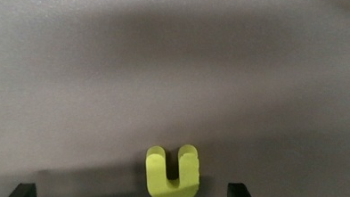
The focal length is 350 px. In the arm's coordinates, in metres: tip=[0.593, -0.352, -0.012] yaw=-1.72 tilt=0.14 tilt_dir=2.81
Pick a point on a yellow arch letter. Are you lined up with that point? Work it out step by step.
Yellow arch letter: pixel (172, 192)
Where the gripper would land: (132, 192)
Offset right in the picture ≈ 0.019 m
Offset up in the picture ≈ 0.006 m
Picture right, in the arm's axes = (cos(yaw), sin(yaw)) = (cos(-1.72), sin(-1.72)) = (-0.149, -0.989)
Picture up, in the arm's axes = (-sin(yaw), cos(yaw)) = (0.989, -0.149)
Move = offset right * picture right + offset up * picture up = 0.019 * (-0.149, -0.989) + 0.006 * (0.989, -0.149) = (0.003, -0.020) m
Target = tip + move = (0.593, -0.352) + (0.003, -0.020) = (0.596, -0.372) m
Length of the move = sqrt(0.003^2 + (-0.020)^2) = 0.02022 m
Lined up (within 0.02 m)? 0.02022 >= 0.02, so no
